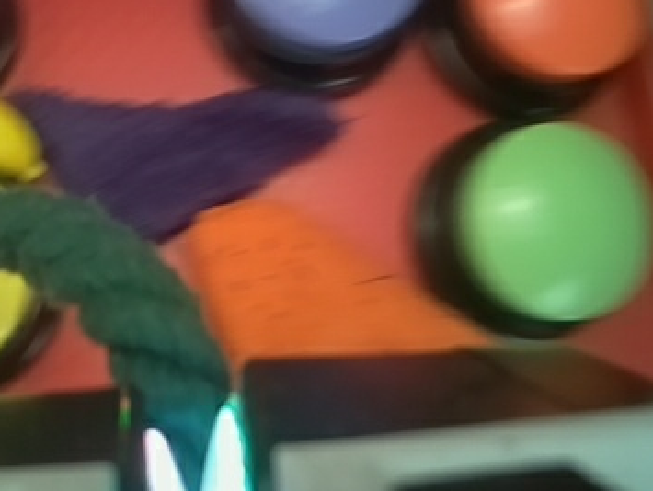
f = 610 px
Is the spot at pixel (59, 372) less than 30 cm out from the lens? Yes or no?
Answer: yes
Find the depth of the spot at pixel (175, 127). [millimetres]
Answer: about 216 mm
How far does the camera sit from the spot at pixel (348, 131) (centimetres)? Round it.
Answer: about 25 cm
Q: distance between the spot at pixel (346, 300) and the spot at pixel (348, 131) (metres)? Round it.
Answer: about 0.07 m
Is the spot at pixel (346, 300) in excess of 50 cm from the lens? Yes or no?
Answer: no
